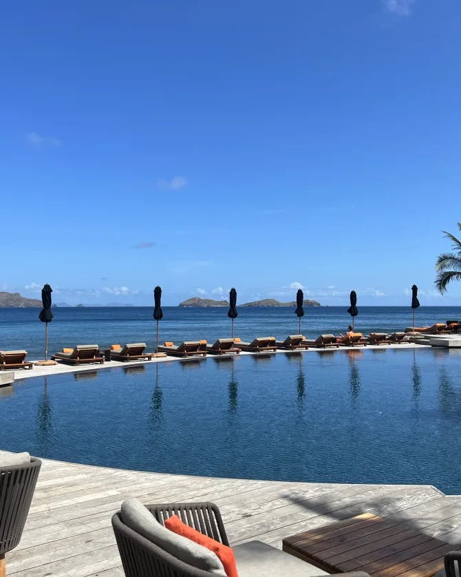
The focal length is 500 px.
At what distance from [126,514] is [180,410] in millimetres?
8874

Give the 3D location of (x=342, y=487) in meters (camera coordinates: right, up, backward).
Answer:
(1.22, -2.15, -5.43)

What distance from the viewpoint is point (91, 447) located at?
27.2 feet

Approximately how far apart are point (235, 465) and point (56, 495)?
9.08 ft

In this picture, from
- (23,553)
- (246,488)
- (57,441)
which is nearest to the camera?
(23,553)

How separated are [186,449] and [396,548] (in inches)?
210

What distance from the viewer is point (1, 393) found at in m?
12.9

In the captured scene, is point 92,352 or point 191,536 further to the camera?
point 92,352

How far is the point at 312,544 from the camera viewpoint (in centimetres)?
315

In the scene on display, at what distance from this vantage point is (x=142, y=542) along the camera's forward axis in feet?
6.98

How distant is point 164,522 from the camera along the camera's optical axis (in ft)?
8.86

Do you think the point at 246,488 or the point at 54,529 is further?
the point at 246,488

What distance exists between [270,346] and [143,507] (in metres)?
20.9

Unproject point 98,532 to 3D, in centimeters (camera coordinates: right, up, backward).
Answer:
(-111, -206, -423)

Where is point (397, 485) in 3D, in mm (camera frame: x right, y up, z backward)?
(1836, -2169, -5508)

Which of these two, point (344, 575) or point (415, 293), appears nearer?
point (344, 575)

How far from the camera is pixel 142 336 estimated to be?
53625 millimetres

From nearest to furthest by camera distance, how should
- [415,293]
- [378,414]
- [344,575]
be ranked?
[344,575] → [378,414] → [415,293]

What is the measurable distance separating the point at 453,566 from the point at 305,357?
61.9 ft

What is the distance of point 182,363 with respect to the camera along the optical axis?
63.5 ft

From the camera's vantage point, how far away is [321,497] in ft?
16.7

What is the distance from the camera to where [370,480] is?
663cm

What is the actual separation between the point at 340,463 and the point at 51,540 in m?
4.51
